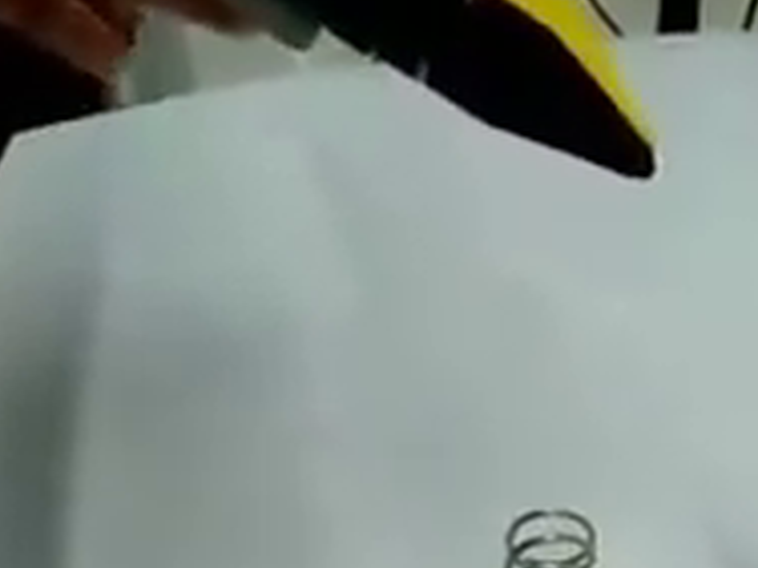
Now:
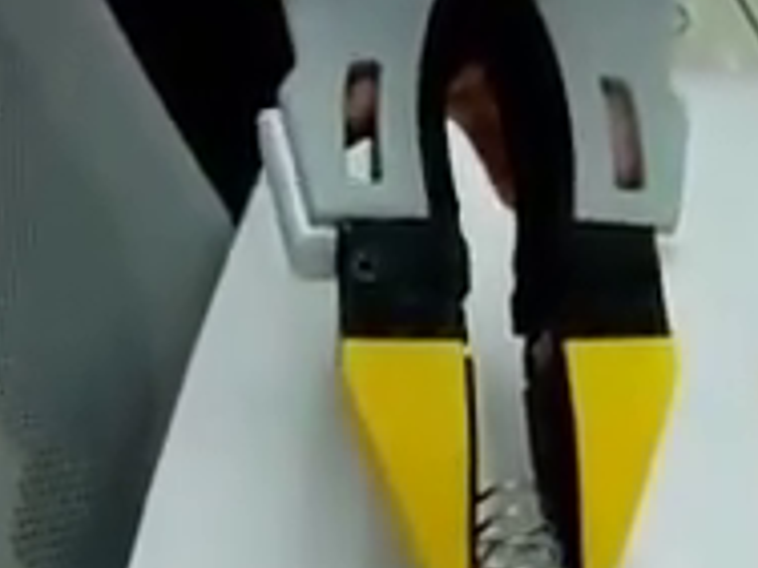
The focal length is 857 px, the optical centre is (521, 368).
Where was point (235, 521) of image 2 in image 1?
out of view
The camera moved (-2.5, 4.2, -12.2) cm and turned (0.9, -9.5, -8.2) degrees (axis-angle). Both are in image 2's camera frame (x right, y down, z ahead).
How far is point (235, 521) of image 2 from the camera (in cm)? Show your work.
In image 1: out of view, so can't triangulate
Depth ≈ 23.1 cm
